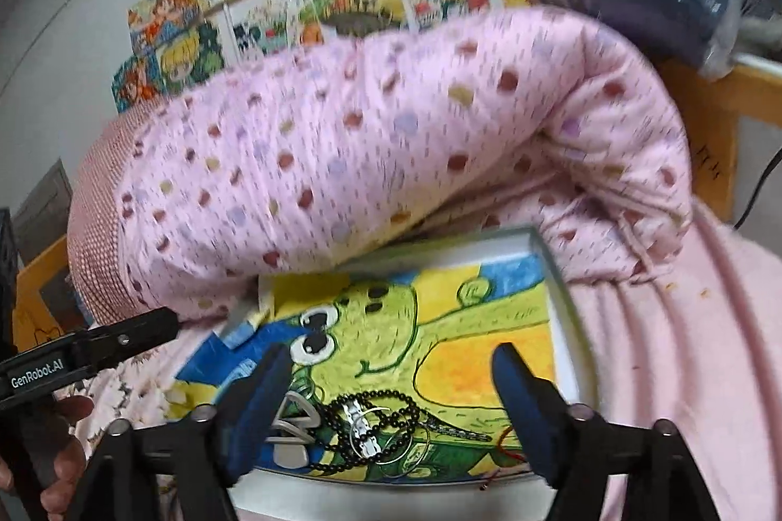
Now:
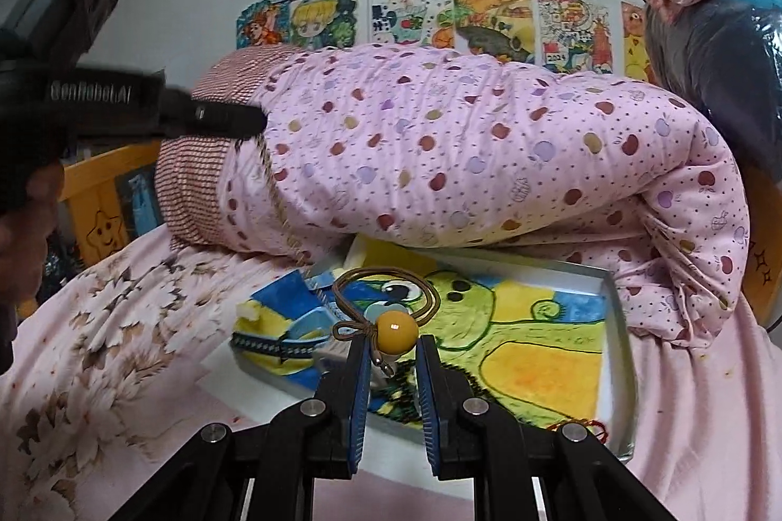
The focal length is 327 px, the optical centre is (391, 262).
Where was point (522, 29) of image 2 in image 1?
[388, 0]
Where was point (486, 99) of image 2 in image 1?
[337, 88]
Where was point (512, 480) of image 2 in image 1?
on the gripper
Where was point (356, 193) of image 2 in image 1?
[234, 239]
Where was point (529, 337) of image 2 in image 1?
[460, 329]
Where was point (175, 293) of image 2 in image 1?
[123, 389]
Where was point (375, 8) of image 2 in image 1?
[236, 29]
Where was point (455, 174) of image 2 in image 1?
[319, 185]
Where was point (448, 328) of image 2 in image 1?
[372, 347]
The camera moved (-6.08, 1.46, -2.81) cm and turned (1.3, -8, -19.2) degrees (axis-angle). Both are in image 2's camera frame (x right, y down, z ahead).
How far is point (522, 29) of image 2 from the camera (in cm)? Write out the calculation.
Match in image 1: (388, 0)
Lens distortion: too large to triangulate
Depth by eye ≈ 76.7 cm
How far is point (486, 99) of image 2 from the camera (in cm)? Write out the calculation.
Match in image 1: (337, 88)
Lens distortion: too large to triangulate
Depth by eye ≈ 31.8 cm
